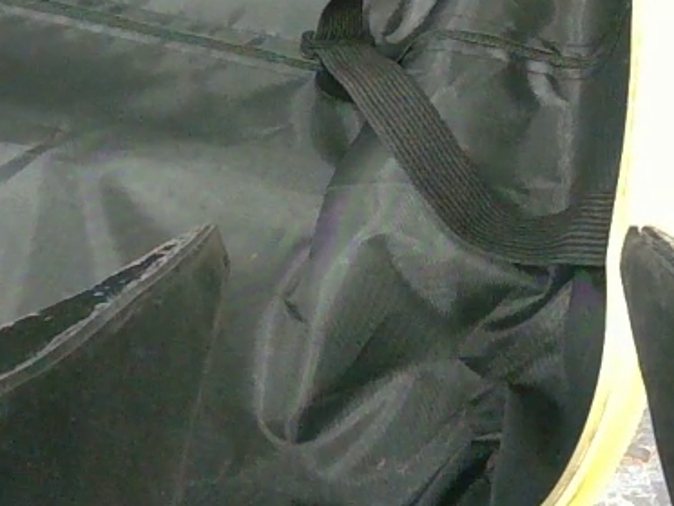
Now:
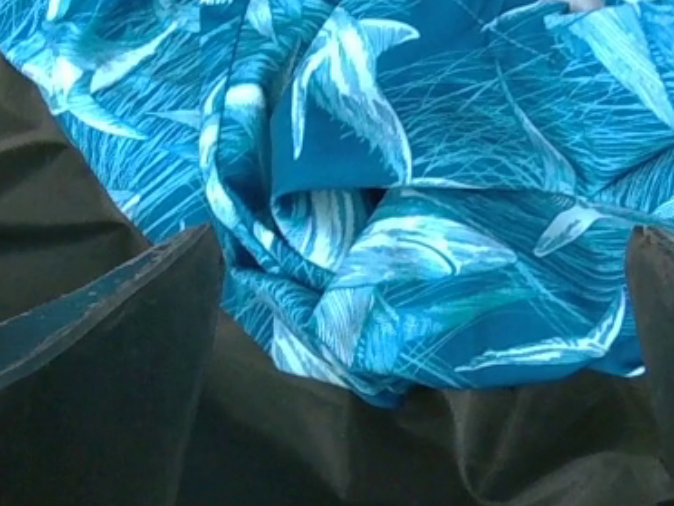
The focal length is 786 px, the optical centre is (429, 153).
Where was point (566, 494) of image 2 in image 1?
[373, 417]
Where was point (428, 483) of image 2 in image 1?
[231, 436]
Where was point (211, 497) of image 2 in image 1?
out of view
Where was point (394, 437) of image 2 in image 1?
hidden
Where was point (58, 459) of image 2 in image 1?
on the gripper
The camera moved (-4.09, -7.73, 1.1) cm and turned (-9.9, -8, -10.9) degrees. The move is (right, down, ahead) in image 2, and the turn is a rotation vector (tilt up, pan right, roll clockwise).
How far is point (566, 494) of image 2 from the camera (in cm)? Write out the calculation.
In image 1: (373, 417)
Lens distortion: small
With the camera's turn undone = (373, 417) rotated by (9.9, 8, 10.9) degrees = (448, 268)
Shift in y = 268 - 494 = -226 px
Pixels from centre = 268 - 153 = 115 px
Depth = (focal length * move down - pixels from centre * move ahead) / shift = (786 * (-7.73) - 115 * 1.1) / (-226) = (-6075.78 - 126.5) / (-226) = -6202.28 / (-226) = 27.4 cm
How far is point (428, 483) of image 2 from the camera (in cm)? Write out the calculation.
In image 1: (231, 436)
Lens distortion: small
With the camera's turn undone = (231, 436) rotated by (9.9, 8, 10.9) degrees = (316, 256)
Shift in y = 256 - 483 = -227 px
Pixels from centre = 256 - 153 = 103 px
Depth = (focal length * move down - pixels from centre * move ahead) / shift = (786 * (-7.73) - 103 * 1.1) / (-227) = (-6075.78 - 113.3) / (-227) = -6189.08 / (-227) = 27.3 cm
